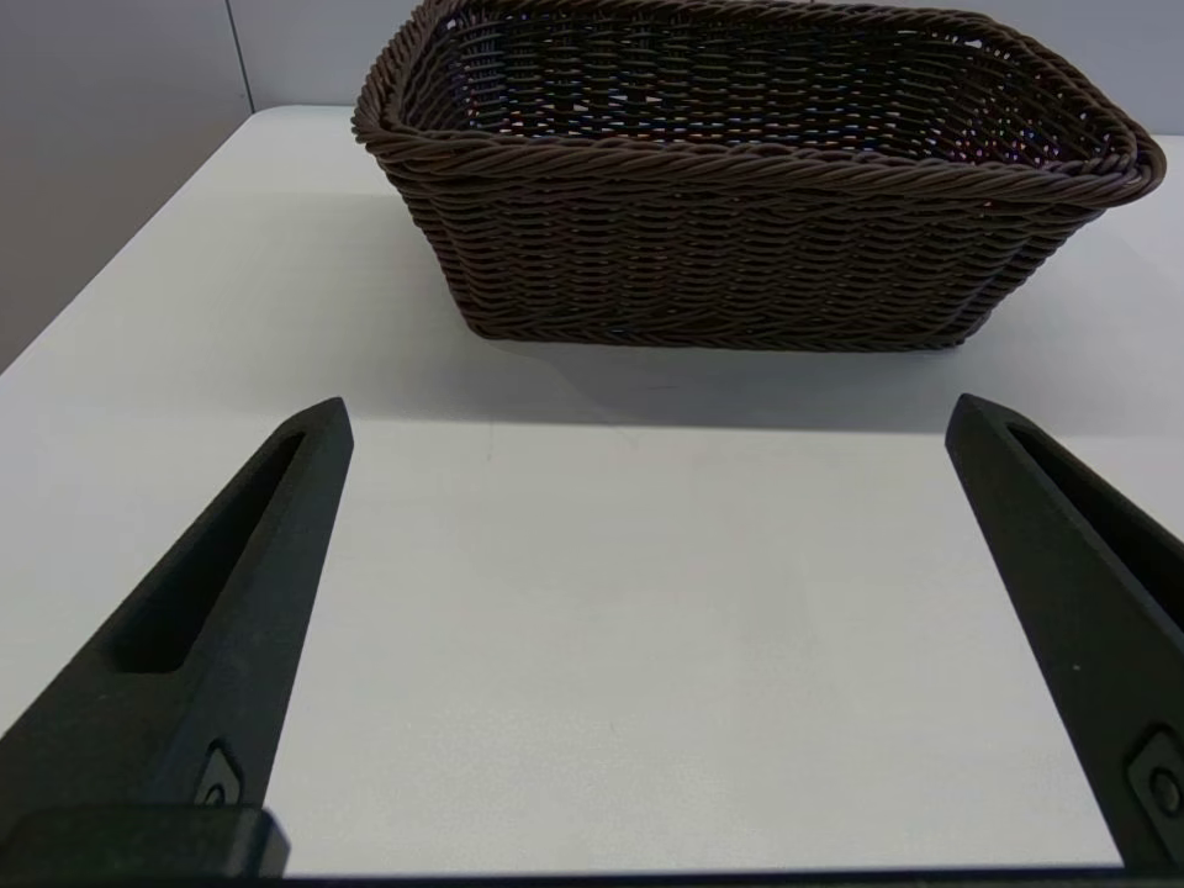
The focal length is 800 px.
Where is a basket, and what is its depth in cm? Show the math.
Location: (749, 184)
Edges: (386, 175), (1164, 175)
Apparent size = 1164 - 386 = 778 px
True size ≈ 27.1 cm
Depth = focal length * true size / apparent size = 800 * 27.1 / 778 = 27.9 cm
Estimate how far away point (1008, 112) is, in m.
0.374
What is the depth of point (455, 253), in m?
0.315
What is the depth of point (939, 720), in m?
0.220
